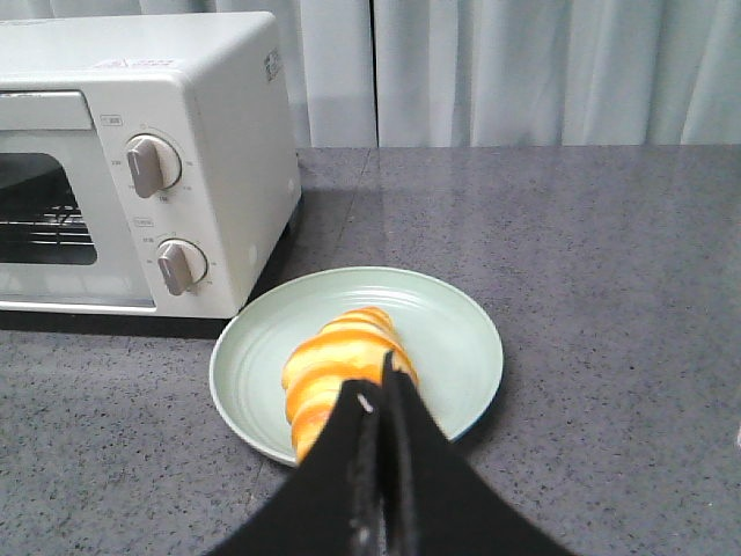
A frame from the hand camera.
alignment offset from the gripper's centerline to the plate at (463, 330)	6.6 cm to the right and 12.0 cm down
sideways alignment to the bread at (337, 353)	2.2 cm to the left
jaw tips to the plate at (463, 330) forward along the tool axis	27.6 cm
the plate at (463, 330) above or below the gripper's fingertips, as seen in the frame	above
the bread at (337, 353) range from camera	33.0 cm
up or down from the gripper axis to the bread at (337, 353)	down
